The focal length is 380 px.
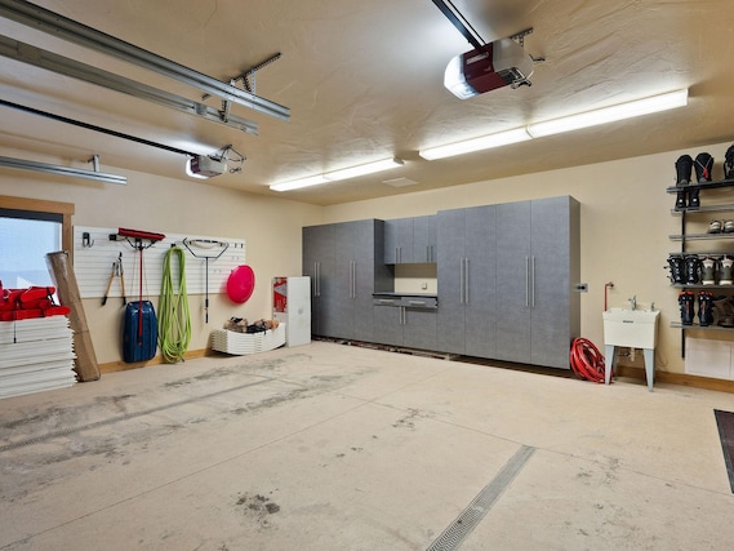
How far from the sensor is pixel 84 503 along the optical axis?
6.99 feet

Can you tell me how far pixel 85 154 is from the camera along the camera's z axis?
4.66 metres

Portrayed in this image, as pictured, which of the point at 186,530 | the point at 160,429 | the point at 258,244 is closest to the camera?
the point at 186,530

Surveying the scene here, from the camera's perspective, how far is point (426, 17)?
85.4 inches

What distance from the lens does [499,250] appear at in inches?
208

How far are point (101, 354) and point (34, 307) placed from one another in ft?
3.42

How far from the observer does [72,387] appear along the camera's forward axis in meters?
4.48

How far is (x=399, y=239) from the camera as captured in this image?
668 centimetres

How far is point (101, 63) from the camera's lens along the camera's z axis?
8.85 feet

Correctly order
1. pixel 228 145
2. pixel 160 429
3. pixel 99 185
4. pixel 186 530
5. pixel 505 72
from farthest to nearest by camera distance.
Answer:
pixel 99 185
pixel 228 145
pixel 160 429
pixel 505 72
pixel 186 530

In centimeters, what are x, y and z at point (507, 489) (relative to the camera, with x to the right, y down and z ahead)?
(82, 124, 221)

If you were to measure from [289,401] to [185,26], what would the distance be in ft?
10.3

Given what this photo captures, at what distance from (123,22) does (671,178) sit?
5.47 meters

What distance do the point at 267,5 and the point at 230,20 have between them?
27 centimetres

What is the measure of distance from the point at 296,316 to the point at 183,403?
324 centimetres

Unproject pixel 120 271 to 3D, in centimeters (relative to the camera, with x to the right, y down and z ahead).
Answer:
(-338, -5, 534)

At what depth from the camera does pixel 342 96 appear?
315 cm

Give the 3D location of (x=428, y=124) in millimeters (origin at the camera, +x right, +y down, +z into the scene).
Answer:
(608, -1474, 3741)

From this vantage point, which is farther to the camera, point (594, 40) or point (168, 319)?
point (168, 319)

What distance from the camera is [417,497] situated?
214 cm

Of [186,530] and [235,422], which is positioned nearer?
[186,530]

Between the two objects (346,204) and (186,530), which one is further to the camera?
(346,204)

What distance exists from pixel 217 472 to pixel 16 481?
3.94ft
